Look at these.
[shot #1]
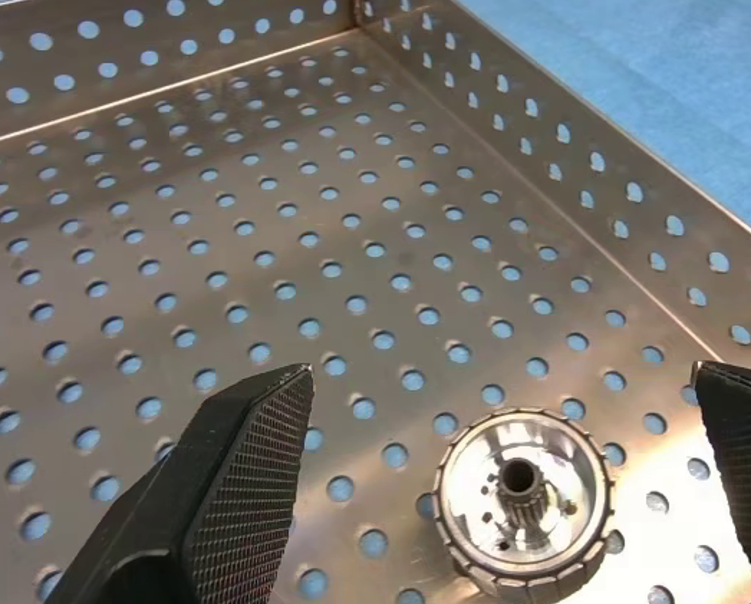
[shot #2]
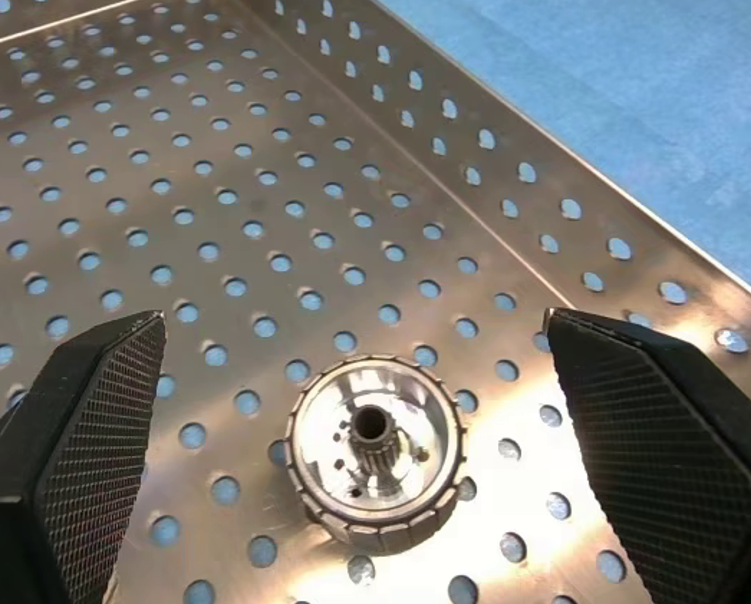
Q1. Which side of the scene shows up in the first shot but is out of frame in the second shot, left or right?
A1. left

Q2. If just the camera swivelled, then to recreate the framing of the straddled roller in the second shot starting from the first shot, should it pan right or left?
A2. right

